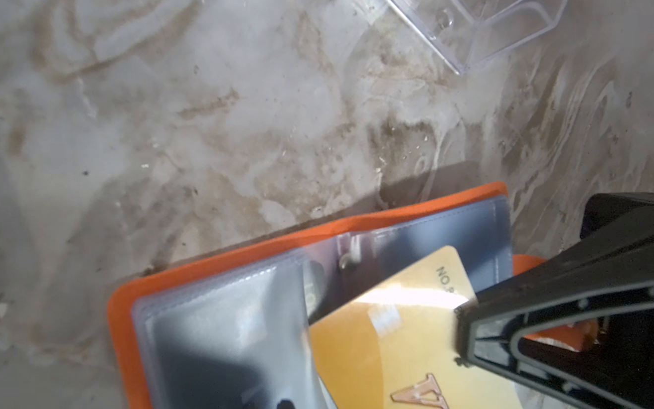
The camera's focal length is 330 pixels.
* **distance camera to the gold card at (x=417, y=384):** 4.3 in
* **distance camera to the point at (x=359, y=357):** 4.2 in
* **distance camera to the point at (x=159, y=372):** 3.2 in
